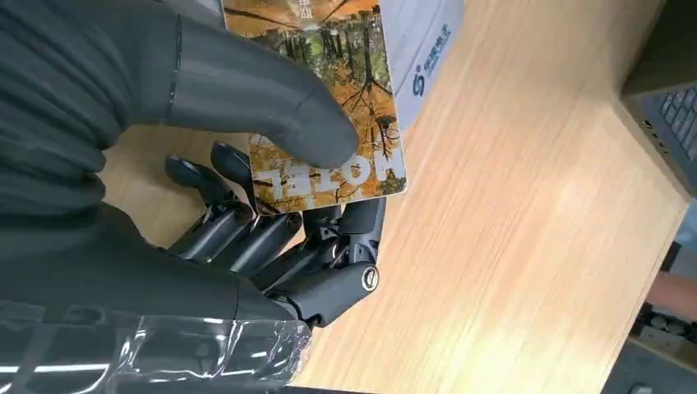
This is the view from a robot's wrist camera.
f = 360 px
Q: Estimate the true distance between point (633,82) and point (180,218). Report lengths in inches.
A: about 13.3 inches
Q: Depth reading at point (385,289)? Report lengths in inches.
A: about 8.1 inches
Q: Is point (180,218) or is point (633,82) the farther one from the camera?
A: point (633,82)
